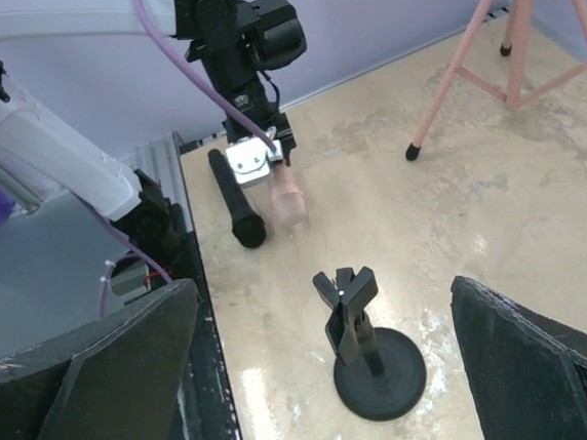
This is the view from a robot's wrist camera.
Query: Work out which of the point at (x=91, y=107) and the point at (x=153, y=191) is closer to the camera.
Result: Pretty sure it's the point at (x=153, y=191).
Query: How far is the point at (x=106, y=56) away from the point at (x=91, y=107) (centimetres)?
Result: Looks like 10.0 centimeters.
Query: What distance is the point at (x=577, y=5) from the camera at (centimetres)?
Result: Looks like 49.4 centimeters.
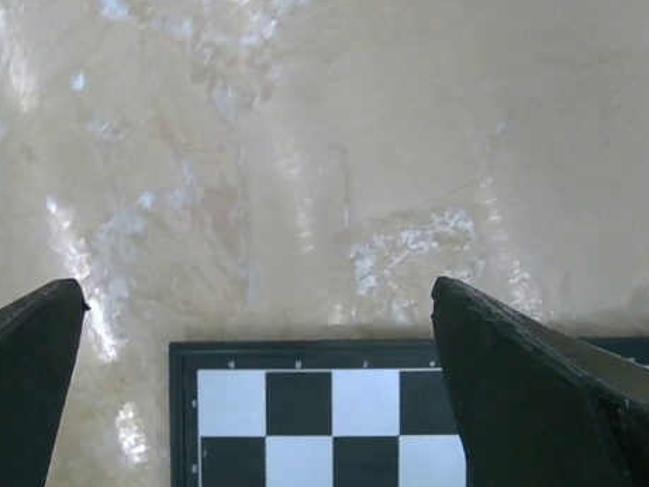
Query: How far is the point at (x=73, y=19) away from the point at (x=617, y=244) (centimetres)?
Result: Looks like 33.1 centimeters.
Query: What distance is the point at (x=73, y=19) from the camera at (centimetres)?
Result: Looks like 32.4 centimeters.
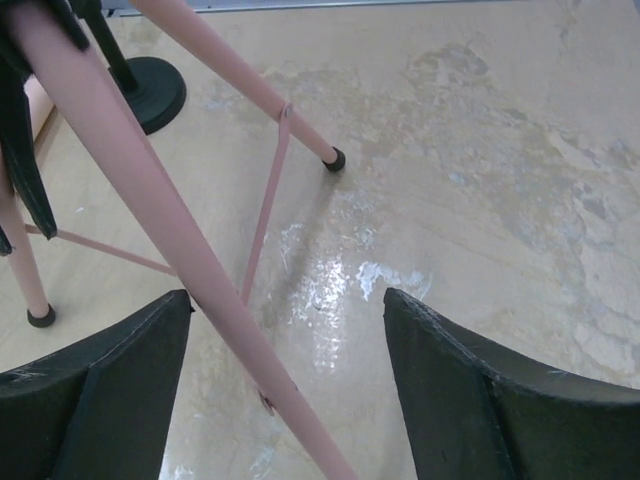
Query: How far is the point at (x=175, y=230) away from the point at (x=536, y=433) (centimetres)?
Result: Looks like 9.9 centimeters.
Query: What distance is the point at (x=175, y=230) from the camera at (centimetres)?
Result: Looks like 12.3 centimeters.
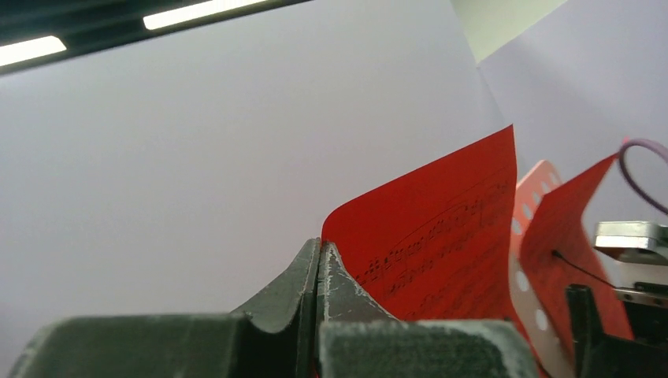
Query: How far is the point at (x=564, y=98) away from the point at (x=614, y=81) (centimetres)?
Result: Looks like 10.4 centimeters.
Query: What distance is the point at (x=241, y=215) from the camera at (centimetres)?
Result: Looks like 60.0 centimeters.
